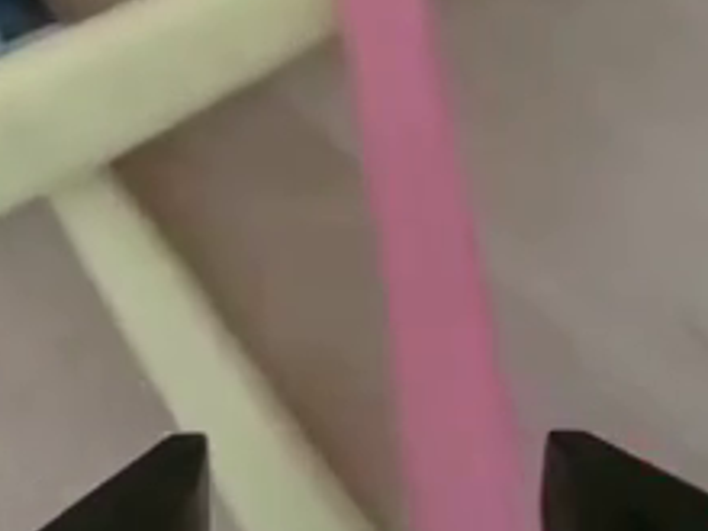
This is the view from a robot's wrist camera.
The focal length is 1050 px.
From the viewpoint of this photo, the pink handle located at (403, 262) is 0.143 metres away.
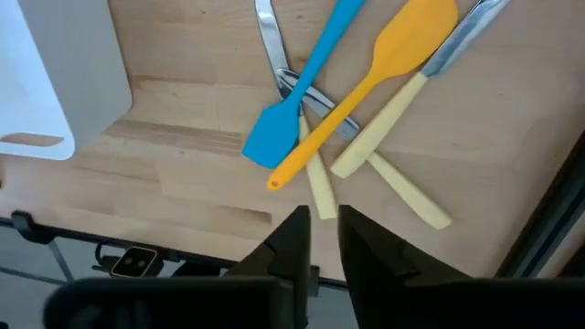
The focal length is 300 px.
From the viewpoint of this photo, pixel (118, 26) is 0.253 metres away.
